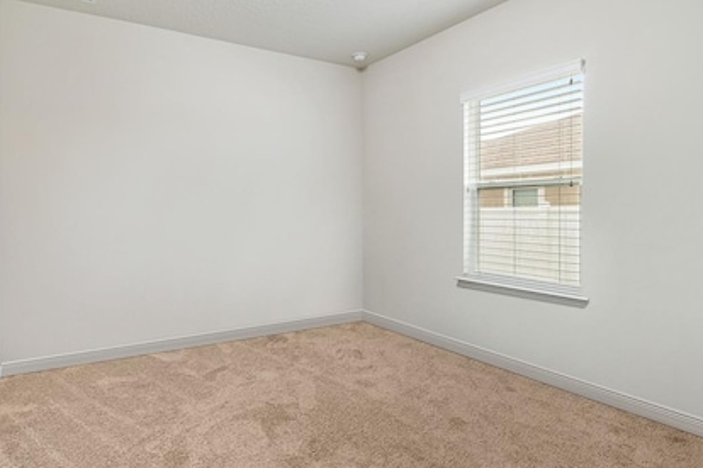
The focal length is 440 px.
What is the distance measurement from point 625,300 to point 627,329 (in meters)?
0.17

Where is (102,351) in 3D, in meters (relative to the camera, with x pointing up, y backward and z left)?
(-0.92, -3.23, 1.96)

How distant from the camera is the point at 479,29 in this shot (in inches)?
140

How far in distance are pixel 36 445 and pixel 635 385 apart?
3.31 metres

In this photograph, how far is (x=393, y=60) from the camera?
4.34 metres

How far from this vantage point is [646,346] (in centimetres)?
286

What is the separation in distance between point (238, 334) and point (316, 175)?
1.74m

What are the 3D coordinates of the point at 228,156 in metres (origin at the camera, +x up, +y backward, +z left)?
(0.71, -3.85, 1.14)

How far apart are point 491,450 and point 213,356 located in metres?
2.11

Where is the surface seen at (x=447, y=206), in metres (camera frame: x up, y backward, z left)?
(0.25, -3.90, -0.77)

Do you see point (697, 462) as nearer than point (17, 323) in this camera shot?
Yes

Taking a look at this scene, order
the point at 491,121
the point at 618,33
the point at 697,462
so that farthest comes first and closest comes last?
the point at 491,121
the point at 618,33
the point at 697,462

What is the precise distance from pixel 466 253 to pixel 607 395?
1290mm

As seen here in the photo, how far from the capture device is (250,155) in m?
3.99

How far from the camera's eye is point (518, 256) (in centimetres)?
350

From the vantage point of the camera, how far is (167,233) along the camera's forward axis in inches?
139

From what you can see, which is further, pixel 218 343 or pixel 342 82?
pixel 342 82

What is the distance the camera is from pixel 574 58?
3053 millimetres

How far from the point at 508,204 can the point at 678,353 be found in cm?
133

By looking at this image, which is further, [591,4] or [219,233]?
[219,233]

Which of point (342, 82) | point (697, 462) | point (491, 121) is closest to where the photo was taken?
point (697, 462)

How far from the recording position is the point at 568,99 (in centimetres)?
314

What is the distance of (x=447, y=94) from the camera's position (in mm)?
3842
